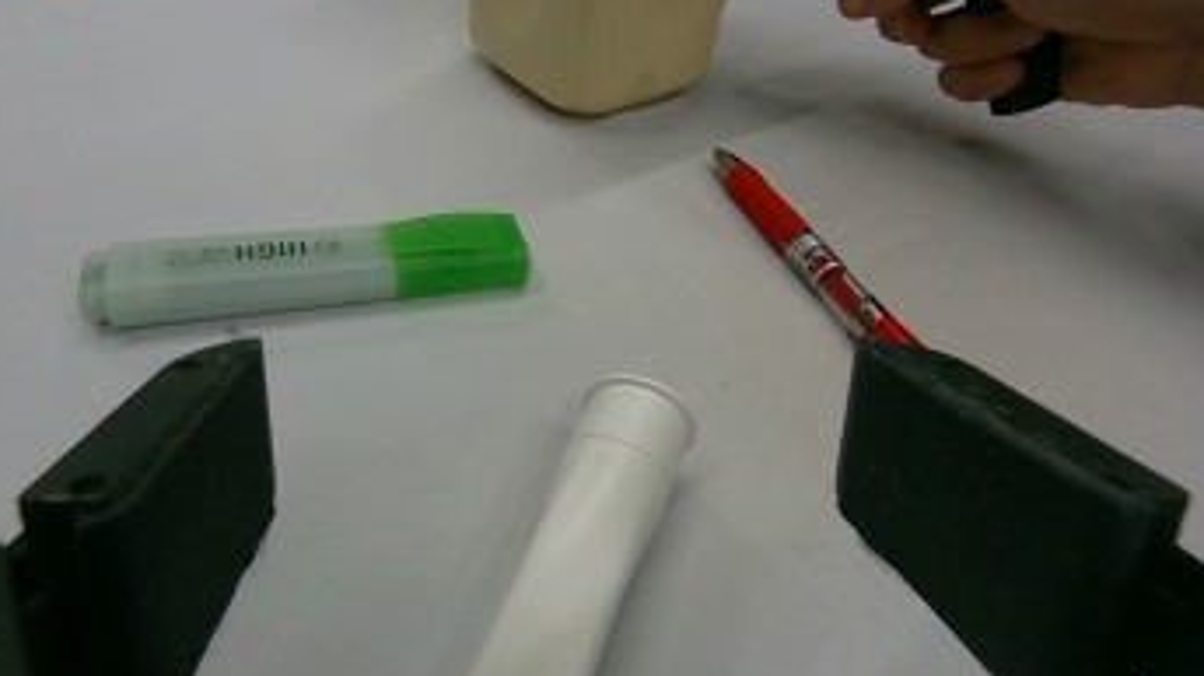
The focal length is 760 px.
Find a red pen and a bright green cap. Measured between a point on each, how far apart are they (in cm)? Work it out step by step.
Red pen: pixel (866, 316), depth ≈ 21.8 cm
Bright green cap: pixel (456, 253), depth ≈ 21.7 cm
Offset across the image ≈ 11.9 cm
Depth offset = 21.8 - 21.7 = 0.1 cm
Total distance = √(offset across the image² + depth offset²) = √(11.9² + 0.1²) = 11.9 cm
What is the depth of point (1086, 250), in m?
0.27
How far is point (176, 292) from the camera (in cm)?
19.8
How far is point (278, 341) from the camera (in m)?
0.20
